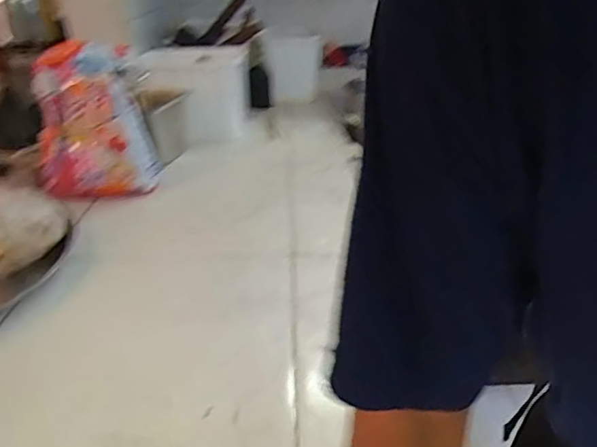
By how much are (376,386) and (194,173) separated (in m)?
1.072

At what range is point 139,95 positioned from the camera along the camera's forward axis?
1.063 metres

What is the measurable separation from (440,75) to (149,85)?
3.174 ft

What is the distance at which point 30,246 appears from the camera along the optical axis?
794 millimetres

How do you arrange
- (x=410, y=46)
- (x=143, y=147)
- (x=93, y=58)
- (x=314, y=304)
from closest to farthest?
(x=410, y=46)
(x=314, y=304)
(x=93, y=58)
(x=143, y=147)

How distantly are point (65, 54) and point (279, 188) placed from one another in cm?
65.7

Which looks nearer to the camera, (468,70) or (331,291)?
(468,70)

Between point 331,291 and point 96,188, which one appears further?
point 96,188

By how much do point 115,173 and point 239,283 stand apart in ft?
1.395

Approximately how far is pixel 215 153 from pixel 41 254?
59.8 cm

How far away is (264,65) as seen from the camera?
5.015 feet

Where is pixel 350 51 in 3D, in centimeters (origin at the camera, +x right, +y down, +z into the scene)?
(20.2, -66.7, 189.6)

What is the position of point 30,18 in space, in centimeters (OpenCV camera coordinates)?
(-71.2, -54.4, 129.5)

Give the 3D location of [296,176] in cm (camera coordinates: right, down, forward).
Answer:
(-0.7, -13.9, 143.5)

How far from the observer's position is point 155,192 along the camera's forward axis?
1058 millimetres

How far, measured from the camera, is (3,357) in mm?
675

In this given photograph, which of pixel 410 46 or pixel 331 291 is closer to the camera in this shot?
pixel 410 46

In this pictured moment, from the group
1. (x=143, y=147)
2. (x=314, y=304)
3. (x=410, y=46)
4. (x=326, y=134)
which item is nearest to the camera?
(x=410, y=46)

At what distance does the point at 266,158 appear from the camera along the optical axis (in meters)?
1.409

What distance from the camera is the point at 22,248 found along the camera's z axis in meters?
0.782

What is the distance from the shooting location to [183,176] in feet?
3.916

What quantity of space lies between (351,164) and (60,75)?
0.657m

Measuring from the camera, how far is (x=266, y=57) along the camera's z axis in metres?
1.523
